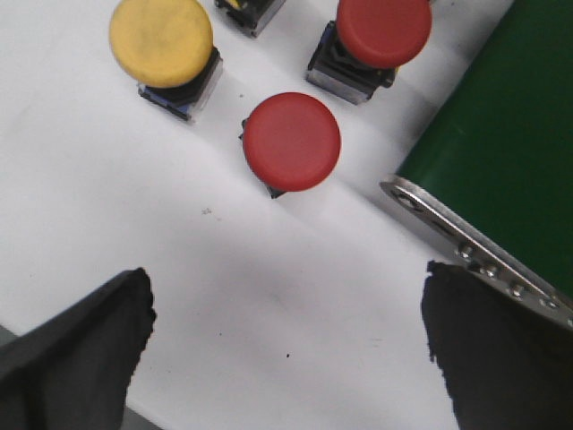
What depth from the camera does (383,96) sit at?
24.8 centimetres

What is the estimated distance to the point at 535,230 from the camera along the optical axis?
18.2 centimetres

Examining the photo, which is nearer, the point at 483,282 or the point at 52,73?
the point at 483,282

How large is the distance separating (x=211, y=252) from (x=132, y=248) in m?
0.041

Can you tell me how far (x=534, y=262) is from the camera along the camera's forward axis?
0.181 m

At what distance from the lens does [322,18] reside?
0.247m

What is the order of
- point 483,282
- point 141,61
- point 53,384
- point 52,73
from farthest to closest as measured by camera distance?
point 52,73 → point 141,61 → point 483,282 → point 53,384

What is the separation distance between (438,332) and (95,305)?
0.081 meters

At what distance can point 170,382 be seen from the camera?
234mm

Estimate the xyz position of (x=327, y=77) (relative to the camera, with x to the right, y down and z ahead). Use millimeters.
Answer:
(20, -60, 225)

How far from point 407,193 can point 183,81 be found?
0.323ft

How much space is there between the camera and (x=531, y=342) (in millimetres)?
75

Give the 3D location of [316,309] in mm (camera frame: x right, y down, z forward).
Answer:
(16, 63, 243)

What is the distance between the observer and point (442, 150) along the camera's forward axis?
0.179 m

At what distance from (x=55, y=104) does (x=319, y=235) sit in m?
0.155

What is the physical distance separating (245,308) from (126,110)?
0.405 ft

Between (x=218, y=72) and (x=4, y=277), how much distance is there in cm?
15.2

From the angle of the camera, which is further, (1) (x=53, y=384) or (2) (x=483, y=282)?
(2) (x=483, y=282)

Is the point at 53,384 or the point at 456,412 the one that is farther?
the point at 456,412

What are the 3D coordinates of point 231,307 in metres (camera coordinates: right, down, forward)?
(-0.030, 0.061, 0.238)

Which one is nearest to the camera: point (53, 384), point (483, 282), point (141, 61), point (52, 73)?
point (53, 384)

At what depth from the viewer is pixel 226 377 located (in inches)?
9.34

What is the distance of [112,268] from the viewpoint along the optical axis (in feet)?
0.760
